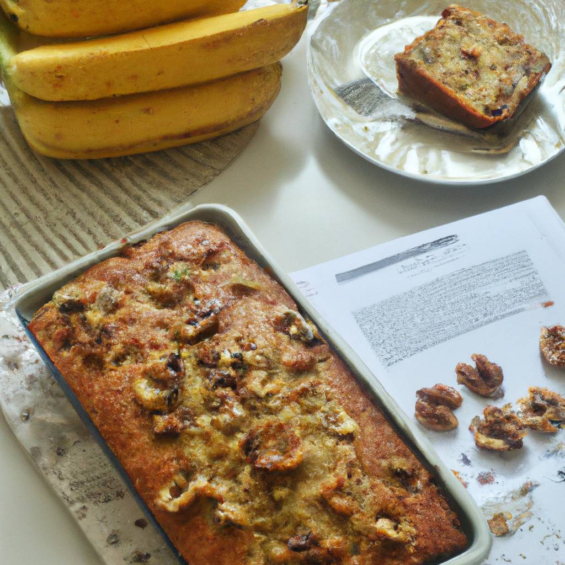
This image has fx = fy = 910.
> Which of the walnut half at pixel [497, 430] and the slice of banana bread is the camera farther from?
slice of banana bread
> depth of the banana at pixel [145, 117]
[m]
0.547
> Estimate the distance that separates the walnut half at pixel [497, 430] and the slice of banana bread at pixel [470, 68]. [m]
0.239
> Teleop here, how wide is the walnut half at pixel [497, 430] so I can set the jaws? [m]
0.021
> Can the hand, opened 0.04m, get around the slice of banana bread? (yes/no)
no
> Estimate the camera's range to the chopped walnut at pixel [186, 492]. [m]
0.392
